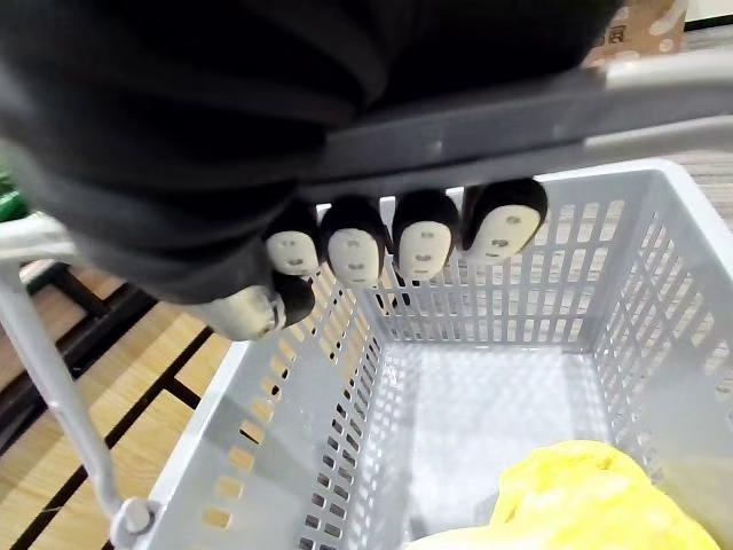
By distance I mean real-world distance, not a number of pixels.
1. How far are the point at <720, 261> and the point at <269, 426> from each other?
Approx. 10.1 inches
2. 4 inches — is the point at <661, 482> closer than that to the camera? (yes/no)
No
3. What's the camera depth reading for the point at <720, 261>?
Approx. 6.2 inches
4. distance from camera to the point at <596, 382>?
Approx. 12.3 inches
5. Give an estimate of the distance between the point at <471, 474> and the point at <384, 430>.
Approx. 3.5 inches
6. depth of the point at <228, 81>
Approx. 1.8 inches
